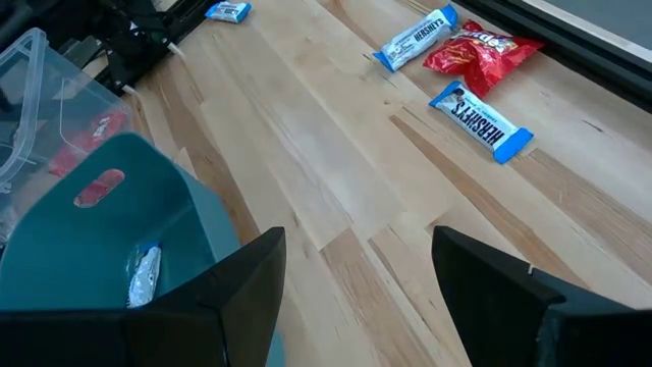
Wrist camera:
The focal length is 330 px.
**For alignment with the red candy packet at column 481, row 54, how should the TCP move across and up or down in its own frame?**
Move 12.4 cm to the right and 6.0 cm up.

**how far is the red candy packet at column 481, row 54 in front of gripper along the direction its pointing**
Roughly 22.4 cm ahead of the tips.

